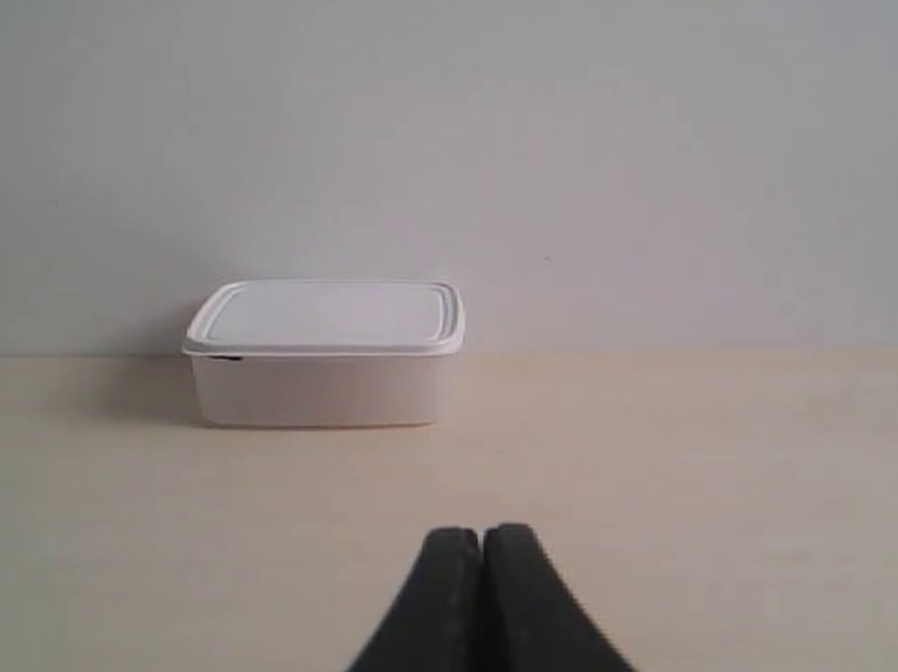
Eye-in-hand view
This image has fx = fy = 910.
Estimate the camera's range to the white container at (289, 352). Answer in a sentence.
Looking through the camera, the white container at (289, 352) is about 59.2 centimeters away.

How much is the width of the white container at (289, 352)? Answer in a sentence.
The real width of the white container at (289, 352) is roughly 17.2 centimeters.

